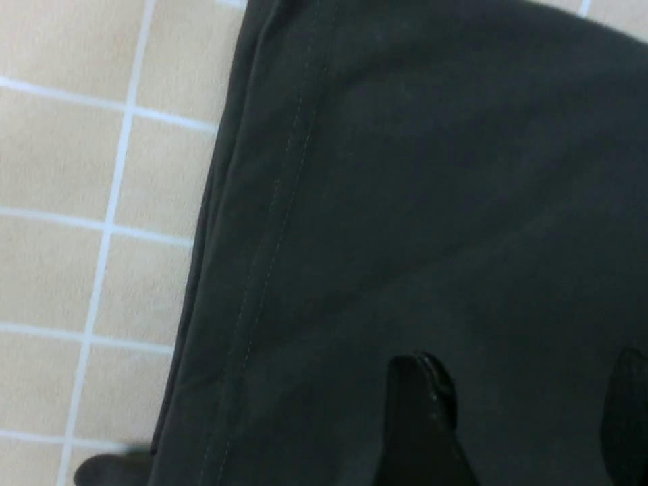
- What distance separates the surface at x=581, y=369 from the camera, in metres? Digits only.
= 0.226
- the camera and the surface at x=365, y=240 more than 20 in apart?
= no
